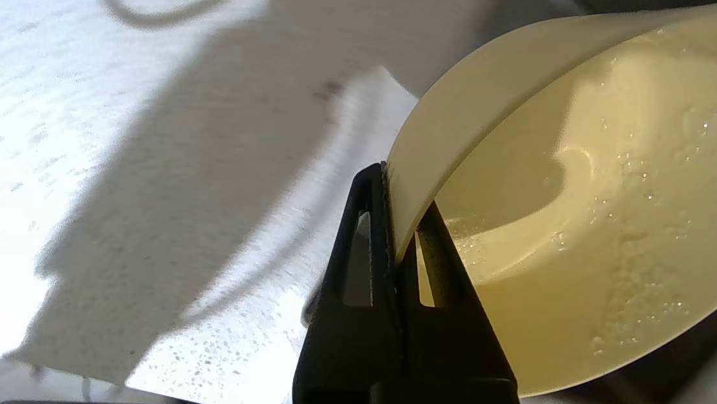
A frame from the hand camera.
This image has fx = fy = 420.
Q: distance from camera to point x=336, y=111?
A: 279 millimeters
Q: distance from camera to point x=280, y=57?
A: 256 millimeters
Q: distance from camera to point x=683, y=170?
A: 152 millimeters
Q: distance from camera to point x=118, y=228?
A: 269 millimeters
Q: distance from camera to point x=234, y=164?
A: 274 millimeters
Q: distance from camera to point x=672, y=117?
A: 146 millimeters
